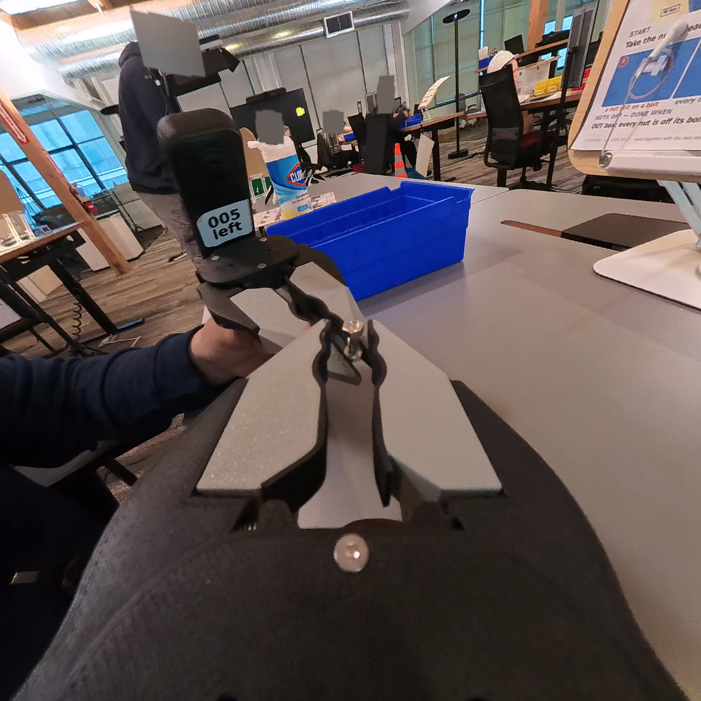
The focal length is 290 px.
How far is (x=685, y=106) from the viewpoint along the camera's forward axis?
23.7 cm

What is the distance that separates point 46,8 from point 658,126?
685.6 cm

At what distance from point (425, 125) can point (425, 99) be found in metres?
0.66

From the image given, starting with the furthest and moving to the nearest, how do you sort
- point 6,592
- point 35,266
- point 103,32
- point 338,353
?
point 103,32
point 35,266
point 6,592
point 338,353

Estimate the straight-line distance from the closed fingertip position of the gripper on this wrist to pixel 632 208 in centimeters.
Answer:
59.9

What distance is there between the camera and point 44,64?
4.26 meters

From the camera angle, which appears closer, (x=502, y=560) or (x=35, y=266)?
(x=502, y=560)

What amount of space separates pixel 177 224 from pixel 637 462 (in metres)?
1.82

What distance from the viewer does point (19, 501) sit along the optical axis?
0.866 feet

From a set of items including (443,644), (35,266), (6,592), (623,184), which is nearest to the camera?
(443,644)

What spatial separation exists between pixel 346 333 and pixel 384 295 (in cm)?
30.9

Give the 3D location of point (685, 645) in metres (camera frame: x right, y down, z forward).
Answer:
(0.147, 0.129, 0.129)

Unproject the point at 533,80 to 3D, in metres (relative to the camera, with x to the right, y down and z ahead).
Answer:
(1.583, -2.330, 2.538)

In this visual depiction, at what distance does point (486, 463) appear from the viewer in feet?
0.23

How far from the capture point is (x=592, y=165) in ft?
1.02

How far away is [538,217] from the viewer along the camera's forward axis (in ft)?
1.76

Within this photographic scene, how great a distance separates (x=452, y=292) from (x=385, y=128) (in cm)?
208.8

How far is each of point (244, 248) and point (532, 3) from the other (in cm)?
719.7

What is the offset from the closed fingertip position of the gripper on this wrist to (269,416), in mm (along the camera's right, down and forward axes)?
(-22, 33, -72)

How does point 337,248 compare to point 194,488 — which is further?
point 337,248

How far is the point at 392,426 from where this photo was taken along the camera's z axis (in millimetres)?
78

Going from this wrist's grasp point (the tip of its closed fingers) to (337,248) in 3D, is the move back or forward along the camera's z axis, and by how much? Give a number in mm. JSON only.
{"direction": "forward", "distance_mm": 224}

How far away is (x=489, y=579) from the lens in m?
0.05

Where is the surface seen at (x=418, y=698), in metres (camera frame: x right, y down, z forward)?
(0.008, 0.043, 0.036)

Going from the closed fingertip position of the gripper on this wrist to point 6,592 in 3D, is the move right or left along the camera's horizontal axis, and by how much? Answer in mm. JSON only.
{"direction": "left", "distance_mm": 258}

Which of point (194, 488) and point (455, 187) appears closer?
point (194, 488)

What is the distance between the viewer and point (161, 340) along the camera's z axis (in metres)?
0.30
